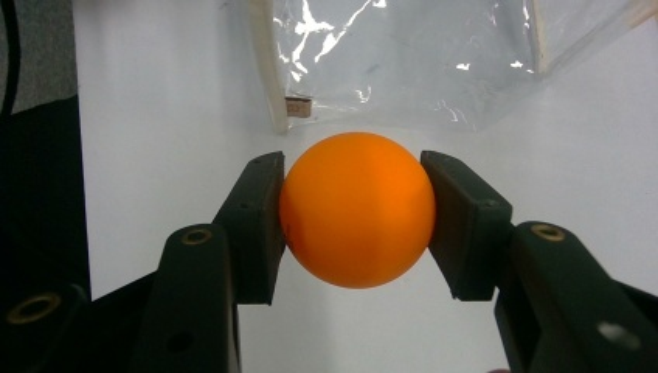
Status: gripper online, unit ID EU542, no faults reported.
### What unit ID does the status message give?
The unit ID is EU542.

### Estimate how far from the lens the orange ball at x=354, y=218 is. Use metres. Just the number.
0.080

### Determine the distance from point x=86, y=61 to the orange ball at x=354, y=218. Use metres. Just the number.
0.322

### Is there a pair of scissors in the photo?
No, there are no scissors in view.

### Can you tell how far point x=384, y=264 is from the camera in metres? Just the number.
0.083

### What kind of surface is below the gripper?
A plain white surface

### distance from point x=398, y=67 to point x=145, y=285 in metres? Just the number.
0.265

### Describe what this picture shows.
A dark gripper holds a smooth orange ball between its two fingers above a white surface, with a clear plastic bag nearby.

